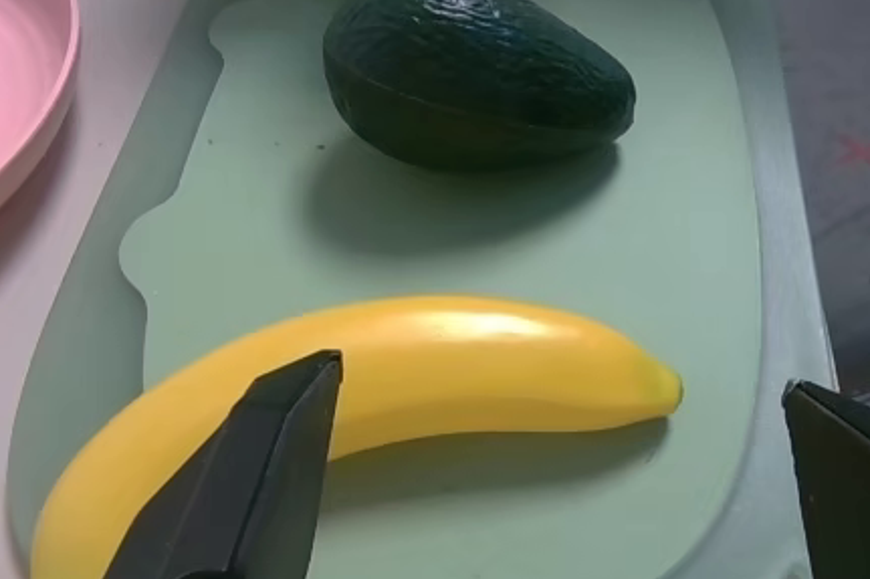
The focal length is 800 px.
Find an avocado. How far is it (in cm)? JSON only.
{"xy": [453, 75], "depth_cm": 21.3}
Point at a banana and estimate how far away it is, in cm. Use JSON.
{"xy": [437, 364], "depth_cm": 18.2}
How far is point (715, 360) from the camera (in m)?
0.222
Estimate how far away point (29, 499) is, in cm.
19.9
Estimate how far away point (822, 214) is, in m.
1.089
